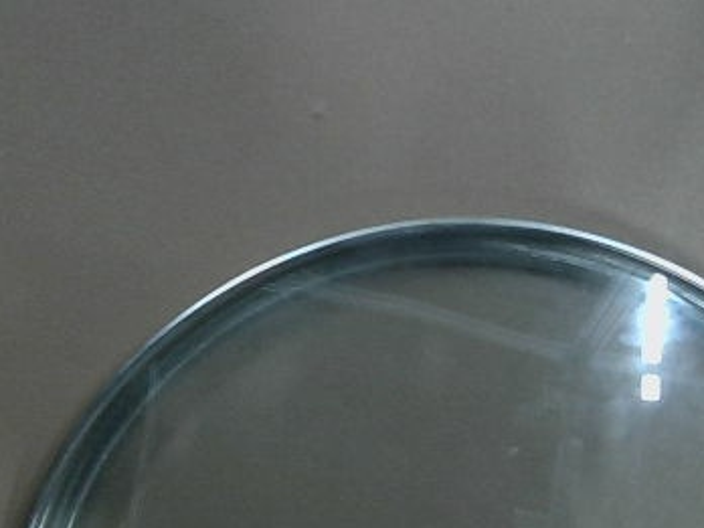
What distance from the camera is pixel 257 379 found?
7.55 inches

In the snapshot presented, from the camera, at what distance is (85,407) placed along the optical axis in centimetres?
19.0

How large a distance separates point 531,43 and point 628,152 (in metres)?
0.03

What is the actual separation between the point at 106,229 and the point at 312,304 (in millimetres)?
42

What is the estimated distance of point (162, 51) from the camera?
0.18 meters

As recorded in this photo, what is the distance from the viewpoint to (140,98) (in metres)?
0.18

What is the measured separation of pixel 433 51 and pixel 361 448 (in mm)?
80

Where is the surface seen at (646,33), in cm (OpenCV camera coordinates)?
(5.6, -4.4, 17.5)

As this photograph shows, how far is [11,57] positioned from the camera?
18.4 centimetres

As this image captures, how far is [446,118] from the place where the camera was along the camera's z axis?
0.18 m

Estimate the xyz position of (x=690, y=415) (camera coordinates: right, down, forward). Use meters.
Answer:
(0.068, 0.030, 0.186)

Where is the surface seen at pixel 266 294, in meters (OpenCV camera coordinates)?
(-0.017, 0.006, 0.188)

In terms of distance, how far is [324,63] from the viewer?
7.07 inches

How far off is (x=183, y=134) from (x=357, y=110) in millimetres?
34

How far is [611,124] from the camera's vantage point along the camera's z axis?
0.18 meters

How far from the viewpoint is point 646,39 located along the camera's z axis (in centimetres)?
17.5

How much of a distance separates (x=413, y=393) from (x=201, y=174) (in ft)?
0.20

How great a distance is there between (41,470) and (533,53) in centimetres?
12.6
